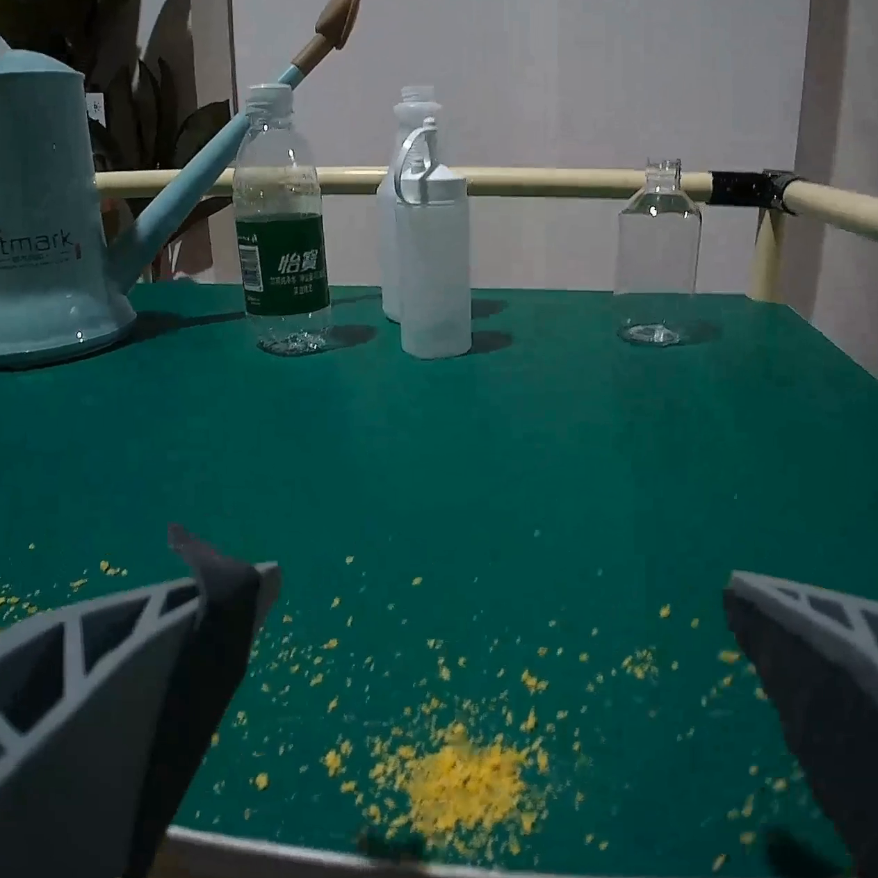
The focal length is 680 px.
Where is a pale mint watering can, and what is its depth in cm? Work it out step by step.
Position in the image: (39, 294)
Endpoints: (20, 51), (126, 334)
Size in pixels = sqrt((126 - 20)^2 + (334 - 51)^2) = 302 px
Physical size ≈ 21.7 cm
Distance = focal length * physical size / size in pixels = 680 * 21.7 / 302 = 48.9 cm
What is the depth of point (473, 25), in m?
1.493
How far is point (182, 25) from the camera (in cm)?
136.0
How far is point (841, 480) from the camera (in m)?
0.310
